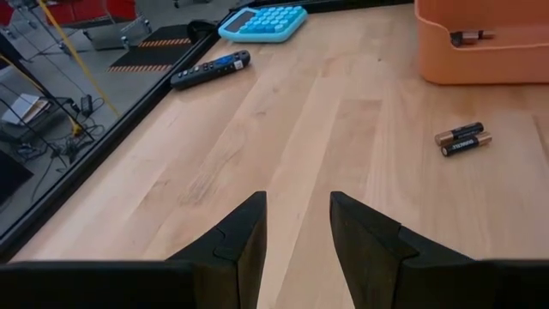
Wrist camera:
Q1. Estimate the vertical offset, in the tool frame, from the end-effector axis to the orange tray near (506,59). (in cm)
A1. up 5.3

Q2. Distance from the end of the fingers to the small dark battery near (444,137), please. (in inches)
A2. 8.5

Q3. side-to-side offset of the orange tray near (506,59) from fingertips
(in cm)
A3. right 21.9

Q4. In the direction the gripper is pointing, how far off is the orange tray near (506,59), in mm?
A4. 196

